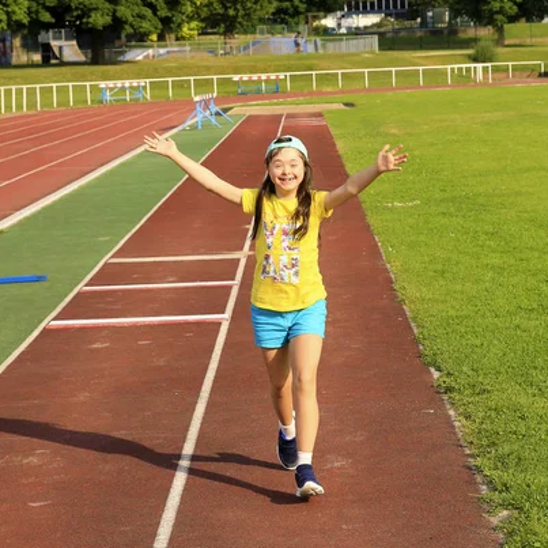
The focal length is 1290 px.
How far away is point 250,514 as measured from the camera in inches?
245

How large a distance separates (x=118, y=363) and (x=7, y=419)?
147 centimetres

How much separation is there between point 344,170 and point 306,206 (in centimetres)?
1777

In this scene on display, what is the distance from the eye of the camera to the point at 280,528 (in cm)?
602

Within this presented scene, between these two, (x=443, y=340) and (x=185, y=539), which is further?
(x=443, y=340)

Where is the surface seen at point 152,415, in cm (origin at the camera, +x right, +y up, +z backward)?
(-76, -89, -810)

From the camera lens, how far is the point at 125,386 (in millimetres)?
8818

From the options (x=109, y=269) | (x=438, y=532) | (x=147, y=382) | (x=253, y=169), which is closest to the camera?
(x=438, y=532)

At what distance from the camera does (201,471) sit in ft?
22.7

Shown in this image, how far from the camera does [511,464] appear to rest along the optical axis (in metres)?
6.55

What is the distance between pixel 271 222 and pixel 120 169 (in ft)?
65.7

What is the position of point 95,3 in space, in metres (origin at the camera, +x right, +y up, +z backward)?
(-9.95, 15.12, -72.47)

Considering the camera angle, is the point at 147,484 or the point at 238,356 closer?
the point at 147,484

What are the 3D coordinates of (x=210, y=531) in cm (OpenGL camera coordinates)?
(-30, -120, -601)

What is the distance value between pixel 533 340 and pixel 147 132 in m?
29.6

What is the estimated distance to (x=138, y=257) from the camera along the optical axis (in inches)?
569

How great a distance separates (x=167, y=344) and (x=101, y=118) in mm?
36244

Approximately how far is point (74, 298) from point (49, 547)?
6.39 metres

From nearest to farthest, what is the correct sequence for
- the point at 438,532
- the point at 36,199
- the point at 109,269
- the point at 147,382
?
the point at 438,532 < the point at 147,382 < the point at 109,269 < the point at 36,199

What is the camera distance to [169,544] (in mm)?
5844

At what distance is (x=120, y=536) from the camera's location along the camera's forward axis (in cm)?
598

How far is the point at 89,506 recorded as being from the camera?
644 centimetres

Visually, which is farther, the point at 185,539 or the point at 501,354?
the point at 501,354
